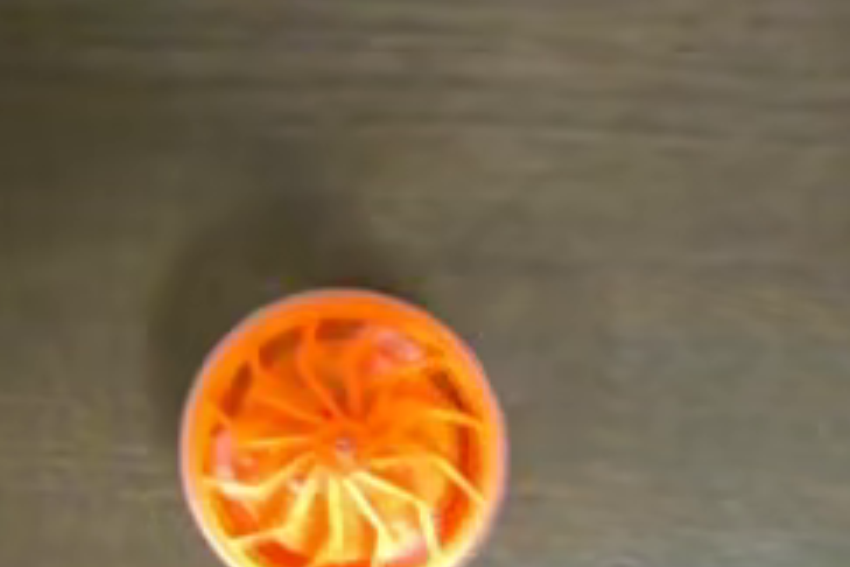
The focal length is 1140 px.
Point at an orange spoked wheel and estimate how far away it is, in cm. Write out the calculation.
Location: (344, 418)
Edge pixels: (183, 451), (505, 451)
Size in pixels = 505 − 183 = 322 px
True size ≈ 5.2 cm
Distance from the camera = focal length × true size ÷ size in pixels = 1140 × 5.2 ÷ 322 = 18.4 cm
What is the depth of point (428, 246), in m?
0.208
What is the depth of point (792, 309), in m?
0.210
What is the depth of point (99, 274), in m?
0.206
